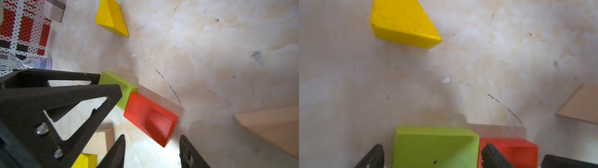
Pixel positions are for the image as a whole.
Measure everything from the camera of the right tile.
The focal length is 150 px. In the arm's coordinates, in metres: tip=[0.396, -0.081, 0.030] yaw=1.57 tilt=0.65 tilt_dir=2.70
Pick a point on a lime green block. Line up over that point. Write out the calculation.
Lime green block: at (434, 155)
Spot straight below the gripper: (431, 151)
Gap right in the picture ≈ 0.001 m
Gap up in the picture ≈ -0.003 m
Picture right, in the arm's axes = (cos(yaw), sin(yaw)) = (cos(1.57), sin(1.57)) = (0.001, 1.000)
Picture up, in the arm's axes = (-sin(yaw), cos(yaw)) = (-1.000, 0.001)
Move = gap right × picture right + gap up × picture up = 0.001 × (0.001, 1.000) + (-0.003) × (-1.000, 0.001) = (0.003, 0.001) m
New position = tip + move = (0.396, -0.081) + (0.003, 0.001) = (0.399, -0.080) m
Distance to move = √(0.003² + 0.001²) = 0.003 m
Lined up before the move (within 0.02 m)? 0.003 < 0.02, so yes
